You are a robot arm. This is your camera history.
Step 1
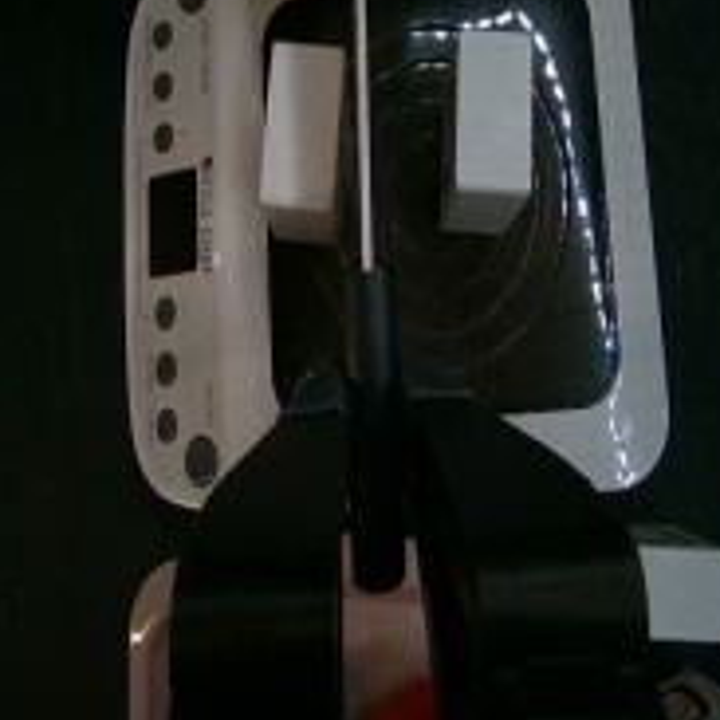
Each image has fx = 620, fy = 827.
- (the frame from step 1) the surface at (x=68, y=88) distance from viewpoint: 0.234 m
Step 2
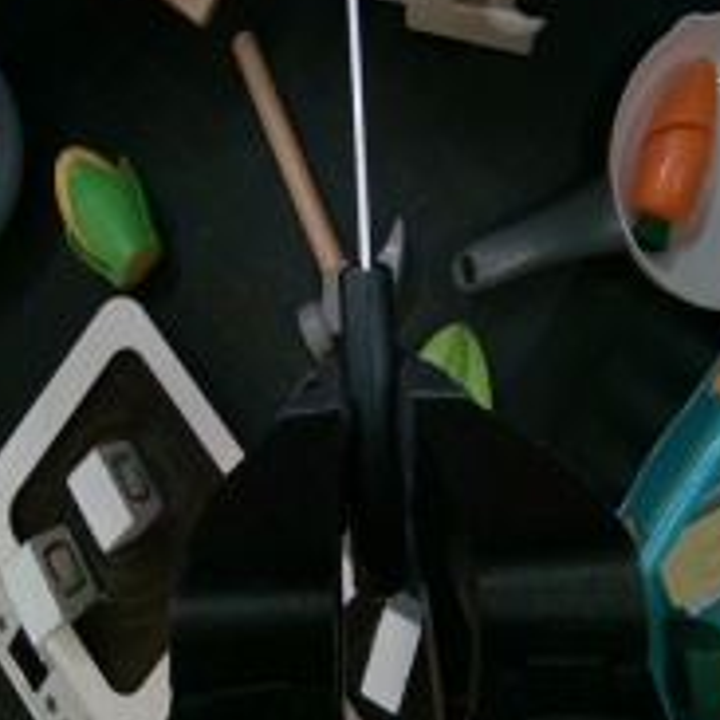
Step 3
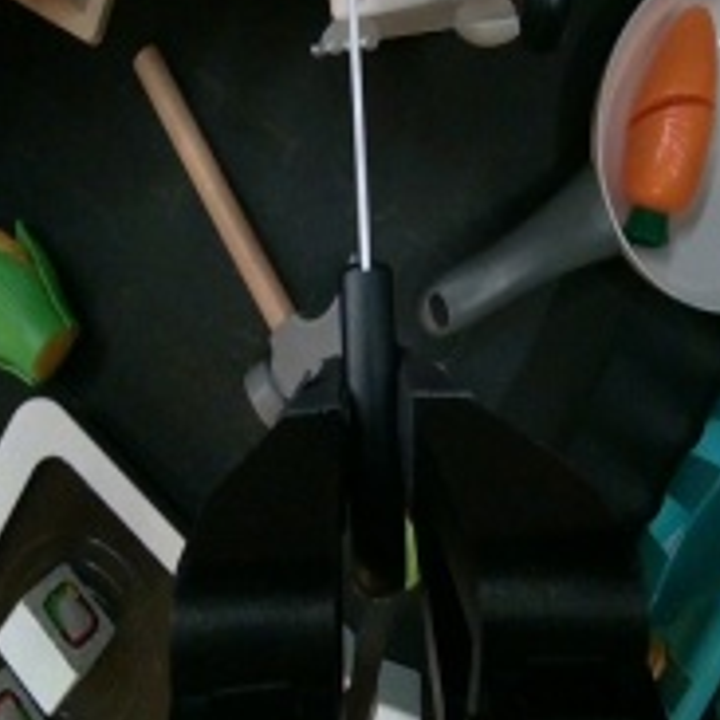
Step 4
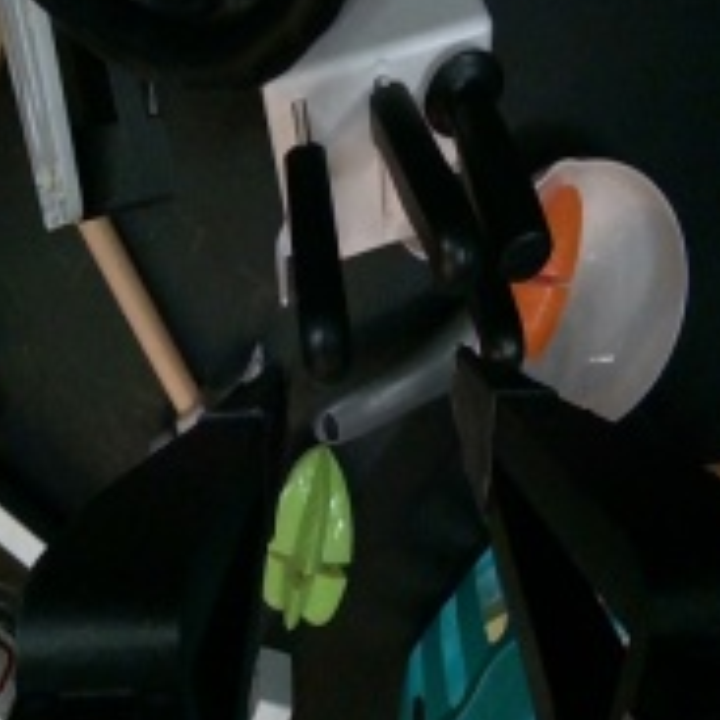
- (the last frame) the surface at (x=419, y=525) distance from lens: 0.382 m
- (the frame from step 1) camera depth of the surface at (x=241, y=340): 0.199 m
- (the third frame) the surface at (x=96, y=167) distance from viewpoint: 0.314 m
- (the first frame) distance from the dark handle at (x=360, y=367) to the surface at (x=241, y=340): 0.088 m
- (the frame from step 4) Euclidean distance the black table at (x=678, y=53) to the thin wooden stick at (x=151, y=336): 0.291 m
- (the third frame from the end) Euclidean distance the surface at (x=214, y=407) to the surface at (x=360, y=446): 0.265 m
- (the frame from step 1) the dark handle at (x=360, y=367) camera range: 0.120 m
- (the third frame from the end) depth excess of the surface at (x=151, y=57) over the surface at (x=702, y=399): 0.143 m
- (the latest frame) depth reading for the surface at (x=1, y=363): 0.318 m
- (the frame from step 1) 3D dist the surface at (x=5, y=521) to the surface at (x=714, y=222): 0.275 m
